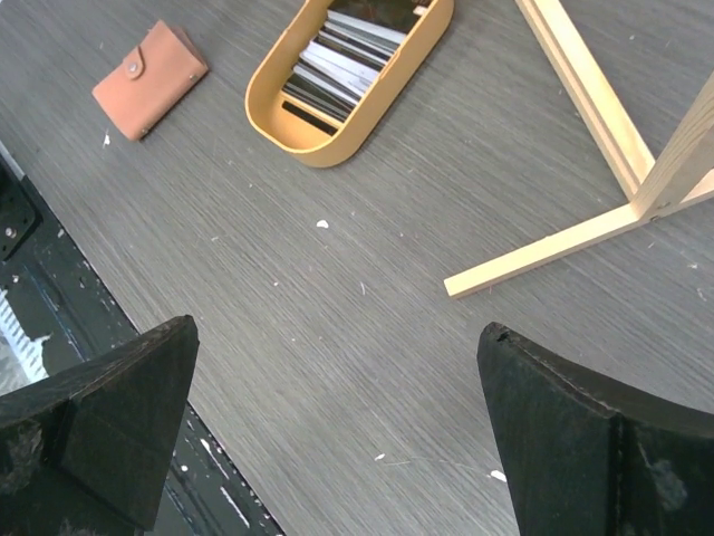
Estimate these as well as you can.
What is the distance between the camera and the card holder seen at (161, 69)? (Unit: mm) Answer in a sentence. Relative to the camera, the card holder seen at (161, 69) sits at a depth of 467 millimetres.
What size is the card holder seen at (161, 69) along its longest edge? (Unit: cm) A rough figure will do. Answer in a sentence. The longest measurement of the card holder seen at (161, 69) is around 11 centimetres.
